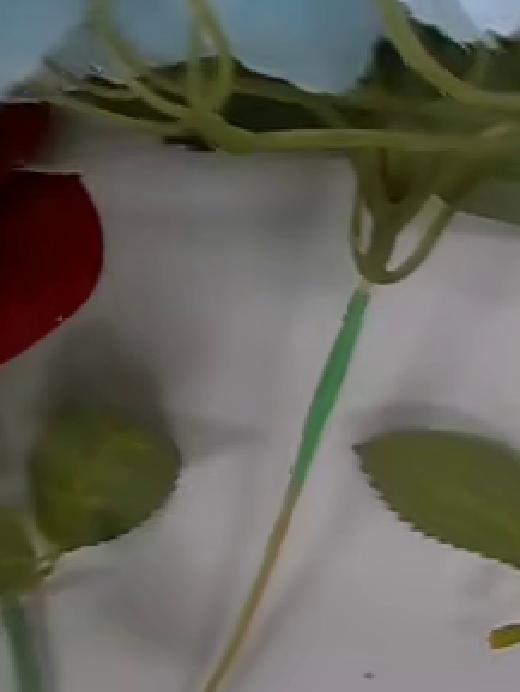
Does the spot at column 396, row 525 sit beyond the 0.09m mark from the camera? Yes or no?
yes
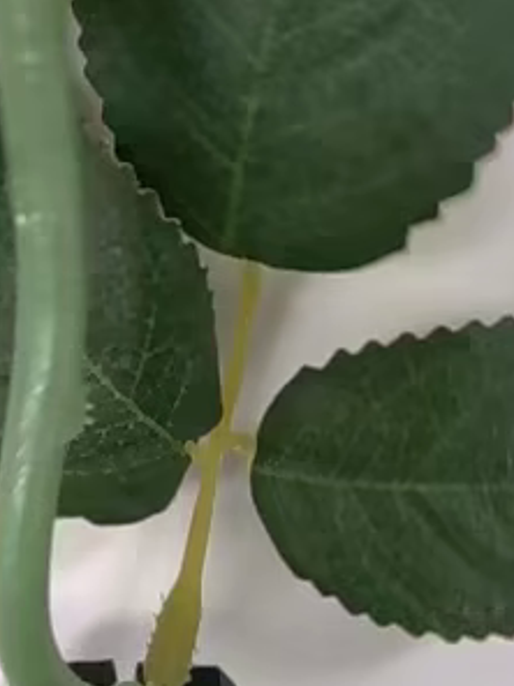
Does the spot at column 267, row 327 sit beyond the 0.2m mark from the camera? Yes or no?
no
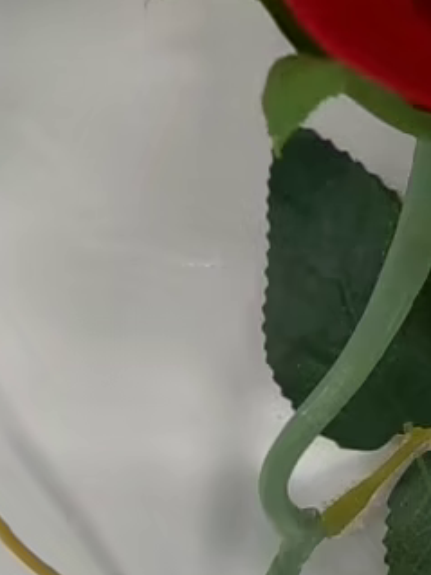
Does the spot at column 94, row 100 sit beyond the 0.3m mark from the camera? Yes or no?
no
